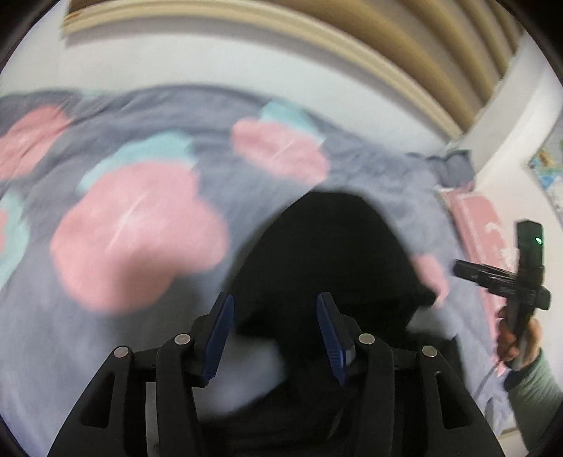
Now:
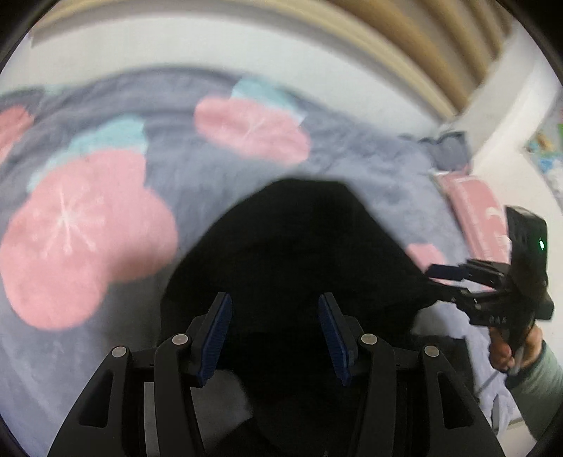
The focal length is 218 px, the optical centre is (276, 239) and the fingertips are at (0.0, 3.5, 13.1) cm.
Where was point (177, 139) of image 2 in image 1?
[220, 156]
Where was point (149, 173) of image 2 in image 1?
[202, 185]
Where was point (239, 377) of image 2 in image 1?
[275, 347]
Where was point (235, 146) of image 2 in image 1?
[268, 165]
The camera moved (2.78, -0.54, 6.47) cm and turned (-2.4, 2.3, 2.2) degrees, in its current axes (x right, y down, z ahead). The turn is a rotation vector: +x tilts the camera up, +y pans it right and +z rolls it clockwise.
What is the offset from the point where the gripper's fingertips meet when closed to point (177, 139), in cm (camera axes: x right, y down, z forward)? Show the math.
In image 1: (220, 156)
Lens distortion: too large to triangulate
Estimated depth ≈ 26.2 cm
Right of the camera ≈ -14.0 cm
Down from the camera ≈ -14.3 cm
From the fingertips = (right, down, depth) - fingertips = (-14.0, -14.3, 26.2) - (0.0, 3.5, 13.1) = (-14.0, -17.8, 13.1) cm
Between the fingers? no
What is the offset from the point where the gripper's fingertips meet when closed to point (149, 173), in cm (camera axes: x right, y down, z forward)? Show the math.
In image 1: (202, 185)
Lens distortion: too large to triangulate
Estimated depth ≈ 21.7 cm
Right of the camera ≈ -15.1 cm
Down from the camera ≈ -7.9 cm
From the fingertips = (right, down, depth) - fingertips = (-15.1, -7.9, 21.7) - (0.0, 3.5, 13.1) = (-15.1, -11.4, 8.6) cm
Between the fingers? no
